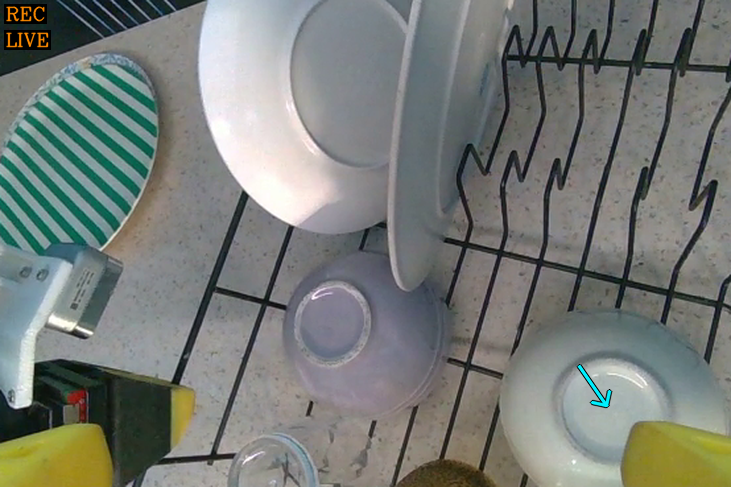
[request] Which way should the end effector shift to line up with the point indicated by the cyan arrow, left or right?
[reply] Right.
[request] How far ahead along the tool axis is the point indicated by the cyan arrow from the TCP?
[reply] 11.9 cm.
